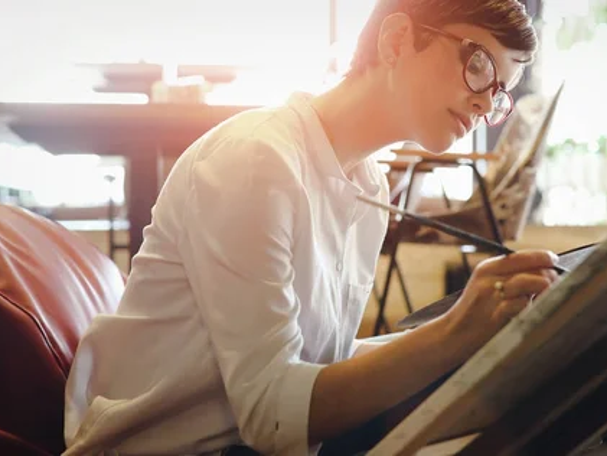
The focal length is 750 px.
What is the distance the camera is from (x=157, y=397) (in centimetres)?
82

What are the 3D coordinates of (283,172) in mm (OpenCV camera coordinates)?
(-22, -61, 821)

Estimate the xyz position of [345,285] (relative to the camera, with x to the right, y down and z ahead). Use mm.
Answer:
(58, 79, 1030)

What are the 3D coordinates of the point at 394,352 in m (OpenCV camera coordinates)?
(0.09, 0.13, 0.78)

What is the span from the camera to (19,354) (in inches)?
35.3

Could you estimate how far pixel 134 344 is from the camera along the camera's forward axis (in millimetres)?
893

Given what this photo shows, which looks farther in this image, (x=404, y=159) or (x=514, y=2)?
(x=404, y=159)

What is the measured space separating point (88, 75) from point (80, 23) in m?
1.87

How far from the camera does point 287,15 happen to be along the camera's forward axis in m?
4.30

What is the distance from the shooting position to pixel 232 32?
424 centimetres

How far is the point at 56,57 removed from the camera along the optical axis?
4.16 metres

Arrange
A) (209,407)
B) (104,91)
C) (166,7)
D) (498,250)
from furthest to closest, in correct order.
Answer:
(166,7), (104,91), (209,407), (498,250)

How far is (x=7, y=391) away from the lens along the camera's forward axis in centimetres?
88

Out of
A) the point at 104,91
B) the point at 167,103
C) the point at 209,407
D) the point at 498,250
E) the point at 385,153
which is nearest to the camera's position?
the point at 498,250

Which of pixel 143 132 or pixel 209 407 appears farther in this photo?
pixel 143 132

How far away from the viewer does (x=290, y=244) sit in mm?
840

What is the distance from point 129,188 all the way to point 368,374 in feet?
4.90

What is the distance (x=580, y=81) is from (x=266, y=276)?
354 centimetres

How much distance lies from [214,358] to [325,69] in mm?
2923

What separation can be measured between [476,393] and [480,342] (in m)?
0.28

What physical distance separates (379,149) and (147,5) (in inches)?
139

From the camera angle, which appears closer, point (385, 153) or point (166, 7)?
point (385, 153)

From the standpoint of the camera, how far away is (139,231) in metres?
2.08
